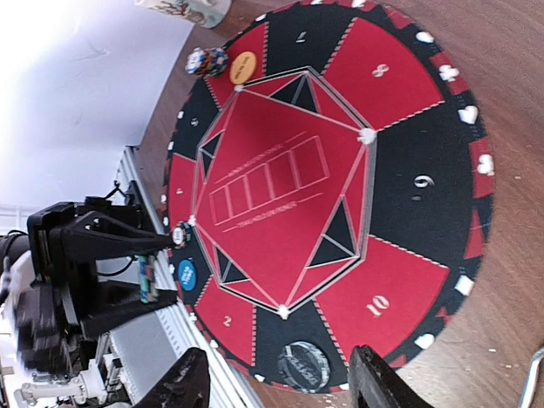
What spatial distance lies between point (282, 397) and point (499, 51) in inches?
16.71

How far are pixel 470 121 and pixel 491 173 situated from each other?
1.74 inches

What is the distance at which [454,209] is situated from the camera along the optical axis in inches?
7.87

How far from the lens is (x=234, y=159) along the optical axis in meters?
0.376

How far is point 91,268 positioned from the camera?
18.4cm

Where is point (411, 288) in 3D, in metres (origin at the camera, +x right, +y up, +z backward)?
(0.116, -0.070, -0.220)

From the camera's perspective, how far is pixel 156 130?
1.811ft

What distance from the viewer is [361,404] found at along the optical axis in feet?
0.260

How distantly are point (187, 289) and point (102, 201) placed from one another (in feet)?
0.743

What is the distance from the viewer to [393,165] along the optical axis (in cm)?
23.6

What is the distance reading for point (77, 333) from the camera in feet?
0.555

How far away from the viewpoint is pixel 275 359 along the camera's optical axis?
315 millimetres

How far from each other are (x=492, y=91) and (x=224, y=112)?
1.071 feet

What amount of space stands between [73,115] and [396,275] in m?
0.683

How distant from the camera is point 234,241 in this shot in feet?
1.207

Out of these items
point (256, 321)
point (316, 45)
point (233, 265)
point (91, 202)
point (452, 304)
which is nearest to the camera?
point (452, 304)

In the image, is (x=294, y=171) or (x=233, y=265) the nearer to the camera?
(x=294, y=171)

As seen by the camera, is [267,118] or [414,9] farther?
[267,118]

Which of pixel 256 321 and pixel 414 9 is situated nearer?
pixel 414 9

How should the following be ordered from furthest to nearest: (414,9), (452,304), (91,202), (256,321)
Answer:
(91,202) → (256,321) → (414,9) → (452,304)

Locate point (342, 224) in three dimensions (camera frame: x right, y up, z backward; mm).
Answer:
(65, -19, -269)

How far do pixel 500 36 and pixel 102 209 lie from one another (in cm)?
60.1

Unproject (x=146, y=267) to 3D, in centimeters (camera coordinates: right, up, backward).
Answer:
(-9.0, -4.5, -19.5)
